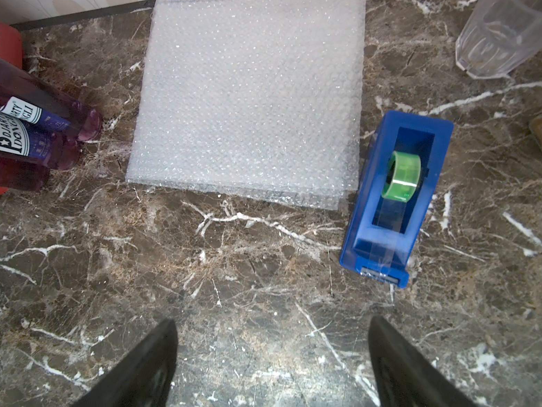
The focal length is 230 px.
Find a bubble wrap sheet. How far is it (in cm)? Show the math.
Location: (249, 117)
Endpoints: (142, 91), (360, 100)
Apparent size = √((360 − 142)² + (100 − 91)²) = 218 px
Physical size ≈ 30.7 cm
Distance from the camera = focal length × physical size / apparent size = 230 × 30.7 / 218 = 32.4 cm
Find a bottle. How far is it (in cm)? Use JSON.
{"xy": [25, 142], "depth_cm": 29.8}
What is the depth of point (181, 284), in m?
0.308
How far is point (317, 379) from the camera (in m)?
0.262
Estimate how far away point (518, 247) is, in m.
0.240
